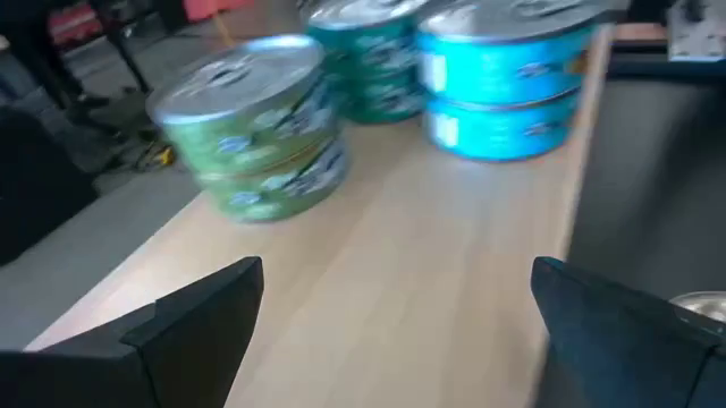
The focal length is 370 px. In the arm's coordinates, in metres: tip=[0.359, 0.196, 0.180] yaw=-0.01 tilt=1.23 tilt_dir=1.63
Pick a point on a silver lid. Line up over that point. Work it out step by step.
Silver lid: pixel (480, 20)
Spot straight below the gripper: (412, 331)
Offset right in the image ≈ 0.050 m
Offset up in the image ≈ 0.113 m
Image right, in the arm's axes = (cos(yaw), sin(yaw)) = (cos(-0.01), sin(-0.01)) = (1.000, -0.010)
Image up, in the arm's axes = (-sin(yaw), cos(yaw)) = (0.010, 1.000)
Move = offset right × image right + offset up × image up = 0.050 × (1.000, -0.010) + 0.113 × (0.010, 1.000) = (0.051, 0.113) m
New position = tip + move = (0.359, 0.196) + (0.051, 0.113) = (0.410, 0.309) m
Length of the move = √(0.051² + 0.113²) = 0.124 m
Lined up before moving (within 0.02 m)? 0.124 ≥ 0.02, so no
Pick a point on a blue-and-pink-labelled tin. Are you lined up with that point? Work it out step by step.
Blue-and-pink-labelled tin: pixel (490, 134)
Spot straight below the gripper: (412, 331)
Offset right in the image ≈ 0.049 m
Offset up in the image ≈ 0.090 m
Image right, in the arm's axes = (cos(yaw), sin(yaw)) = (cos(-0.01), sin(-0.01)) = (1.000, -0.010)
Image up, in the arm's axes = (-sin(yaw), cos(yaw)) = (0.010, 1.000)
Move = offset right × image right + offset up × image up = 0.049 × (1.000, -0.010) + 0.090 × (0.010, 1.000) = (0.050, 0.090) m
New position = tip + move = (0.359, 0.196) + (0.050, 0.090) = (0.409, 0.286) m
Length of the move = √(0.050² + 0.090²) = 0.103 m
Lined up (within 0.02 m)? 0.103 ≥ 0.02, so no
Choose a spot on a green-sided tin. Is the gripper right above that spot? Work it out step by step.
Green-sided tin: pixel (266, 196)
Spot straight below the gripper: (412, 331)
Offset right in the image ≈ -0.064 m
Offset up in the image ≈ 0.069 m
Image right, in the arm's axes = (cos(yaw), sin(yaw)) = (cos(-0.01), sin(-0.01)) = (1.000, -0.010)
Image up, in the arm's axes = (-sin(yaw), cos(yaw)) = (0.010, 1.000)
Move = offset right × image right + offset up × image up = -0.064 × (1.000, -0.010) + 0.069 × (0.010, 1.000) = (-0.063, 0.070) m
New position = tip + move = (0.359, 0.196) + (-0.063, 0.070) = (0.296, 0.266) m
Length of the move = √((-0.063)² + 0.070²) = 0.094 m
Lined up (within 0.02 m)? 0.094 ≥ 0.02, so no
